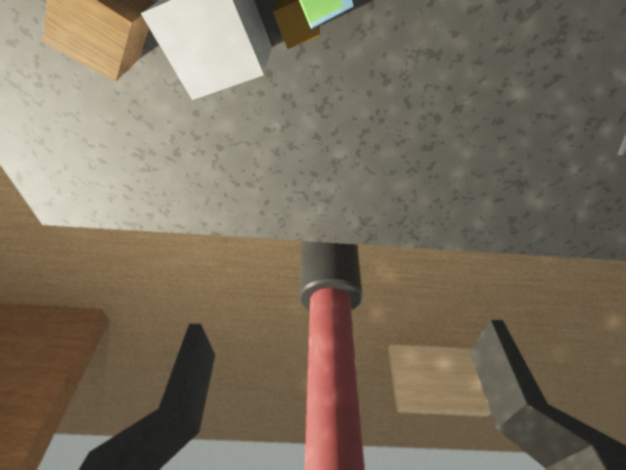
From where the picture was taken, the cube at (293, 23) is about 22.9 cm away.
The depth of the spot at (553, 158) is 32.9 cm.
The range from the camera to the block at (210, 41) is 21.1 cm.
The camera depth at the spot at (529, 74) is 27.4 cm.
The spot at (230, 111) has a depth from the camera of 30.1 cm.
Of the spot at (293, 248) and the spot at (426, 321), nearest the camera position is the spot at (293, 248).
The z-distance from the camera to the spot at (26, 236) is 146.1 cm.
